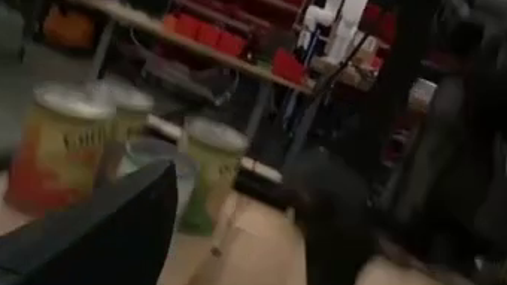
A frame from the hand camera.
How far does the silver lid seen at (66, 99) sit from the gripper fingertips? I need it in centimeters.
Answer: 37 centimeters.
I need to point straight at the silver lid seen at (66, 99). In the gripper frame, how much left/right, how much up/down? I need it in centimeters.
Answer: Left: 22 centimeters; down: 8 centimeters.
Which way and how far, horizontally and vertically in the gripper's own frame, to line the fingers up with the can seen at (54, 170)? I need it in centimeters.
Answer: Left: 22 centimeters; down: 13 centimeters.
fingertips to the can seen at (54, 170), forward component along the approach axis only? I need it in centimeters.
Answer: 25 centimeters.
